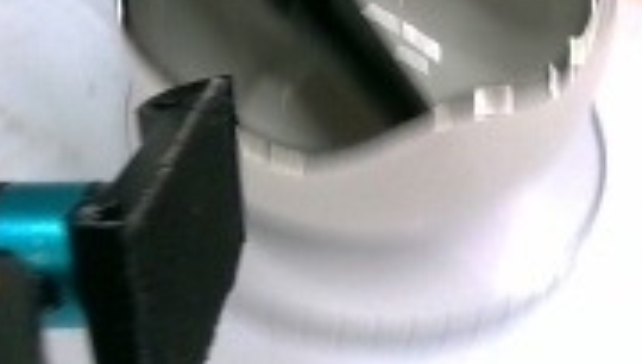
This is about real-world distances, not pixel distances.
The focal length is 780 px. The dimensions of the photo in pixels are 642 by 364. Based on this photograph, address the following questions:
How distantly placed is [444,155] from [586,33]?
0.148 feet

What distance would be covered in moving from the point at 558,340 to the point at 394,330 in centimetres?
5.3

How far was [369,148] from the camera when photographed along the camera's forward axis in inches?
6.57

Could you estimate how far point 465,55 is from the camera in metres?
0.210

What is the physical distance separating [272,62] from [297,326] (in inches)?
2.96

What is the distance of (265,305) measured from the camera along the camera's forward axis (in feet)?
0.723

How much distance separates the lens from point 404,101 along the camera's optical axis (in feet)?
0.544

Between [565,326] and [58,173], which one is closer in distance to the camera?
[565,326]

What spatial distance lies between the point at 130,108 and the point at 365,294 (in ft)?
0.335

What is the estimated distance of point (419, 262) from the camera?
0.229 meters

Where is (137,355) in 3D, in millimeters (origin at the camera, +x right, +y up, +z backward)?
(-18, -17, -79)

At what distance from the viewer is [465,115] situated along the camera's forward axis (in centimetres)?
15.9

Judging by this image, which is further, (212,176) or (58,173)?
(58,173)

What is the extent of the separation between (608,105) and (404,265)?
0.128 meters

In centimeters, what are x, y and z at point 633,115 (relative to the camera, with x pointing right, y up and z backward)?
(12.4, 2.6, -29.7)

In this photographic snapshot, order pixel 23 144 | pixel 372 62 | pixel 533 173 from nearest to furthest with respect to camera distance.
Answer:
pixel 372 62, pixel 533 173, pixel 23 144

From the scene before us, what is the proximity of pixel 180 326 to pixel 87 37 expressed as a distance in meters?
0.231

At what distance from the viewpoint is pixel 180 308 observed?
3.40 inches

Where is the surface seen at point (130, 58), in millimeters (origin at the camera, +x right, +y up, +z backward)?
(-46, 30, -195)

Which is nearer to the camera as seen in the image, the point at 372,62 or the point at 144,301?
the point at 144,301

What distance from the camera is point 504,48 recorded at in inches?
7.83

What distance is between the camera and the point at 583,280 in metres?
0.245

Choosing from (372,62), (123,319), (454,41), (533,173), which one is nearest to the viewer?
(123,319)
